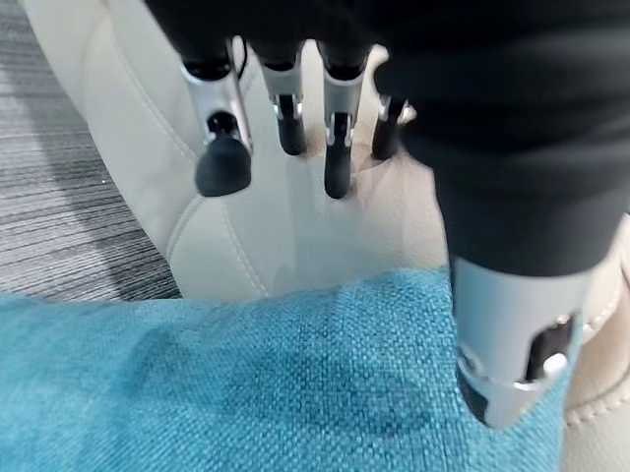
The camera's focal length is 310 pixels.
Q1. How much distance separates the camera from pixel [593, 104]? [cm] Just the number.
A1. 4.1

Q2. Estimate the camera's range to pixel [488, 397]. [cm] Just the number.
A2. 7.7

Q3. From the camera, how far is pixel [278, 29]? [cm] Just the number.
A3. 7.0

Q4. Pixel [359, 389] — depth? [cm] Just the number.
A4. 10.7

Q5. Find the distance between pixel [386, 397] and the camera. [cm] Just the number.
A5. 10.5

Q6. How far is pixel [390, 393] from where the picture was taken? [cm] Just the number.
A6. 10.5

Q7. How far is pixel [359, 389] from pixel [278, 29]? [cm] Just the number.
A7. 10.7

